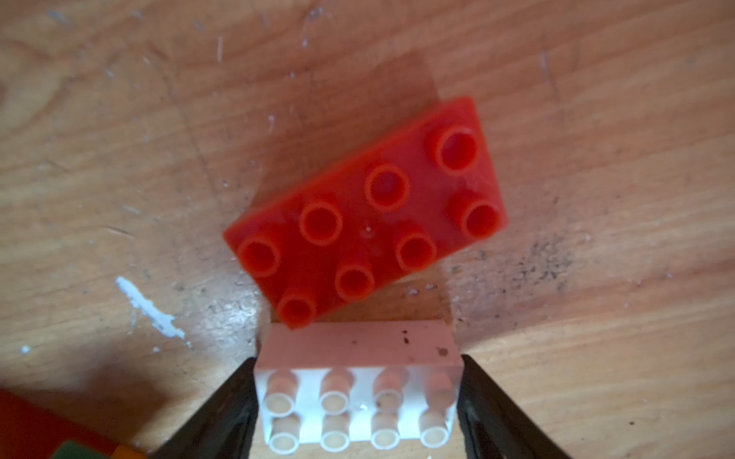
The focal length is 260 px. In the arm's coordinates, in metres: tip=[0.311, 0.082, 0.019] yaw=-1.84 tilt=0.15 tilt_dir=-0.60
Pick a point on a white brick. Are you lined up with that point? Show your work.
White brick: at (357, 405)
Where the gripper would land: (361, 371)
Offset right in the picture ~ -0.002 m
Offset up in the picture ~ -0.001 m
Picture right, in the arm's axes = (cos(yaw), sin(yaw)) = (cos(-1.84), sin(-1.84)) = (-0.266, -0.964)
Picture up, in the arm's axes = (-sin(yaw), cos(yaw)) = (0.964, -0.266)
Move = offset right * picture right + offset up * picture up = -0.002 * (-0.266, -0.964) + (-0.001) * (0.964, -0.266) = (0.000, 0.002) m
New position = tip + move = (0.311, 0.082) + (0.000, 0.002) = (0.311, 0.084) m
Length of the move = sqrt(0.000**2 + 0.002**2) = 0.002 m
Lined up (within 0.02 m)? 0.002 < 0.02, so yes
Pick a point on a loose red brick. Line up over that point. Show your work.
Loose red brick: at (366, 214)
Where the gripper would land: (361, 371)
Offset right in the picture ~ 0.000 m
Offset up in the picture ~ 0.061 m
Picture right, in the arm's axes = (cos(yaw), sin(yaw)) = (cos(-1.84), sin(-1.84)) = (-0.266, -0.964)
Picture up, in the arm's axes = (-sin(yaw), cos(yaw)) = (0.964, -0.266)
Move = offset right * picture right + offset up * picture up = 0.000 * (-0.266, -0.964) + 0.061 * (0.964, -0.266) = (0.059, -0.016) m
New position = tip + move = (0.311, 0.082) + (0.059, -0.016) = (0.370, 0.066) m
Length of the move = sqrt(0.059**2 + (-0.016)**2) = 0.061 m
Lined up already (within 0.02 m)? 0.061 >= 0.02, so no
